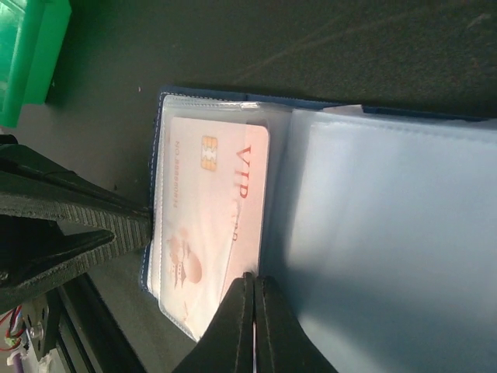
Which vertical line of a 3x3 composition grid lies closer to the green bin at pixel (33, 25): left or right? left
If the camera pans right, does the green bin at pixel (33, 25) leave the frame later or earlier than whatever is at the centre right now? earlier
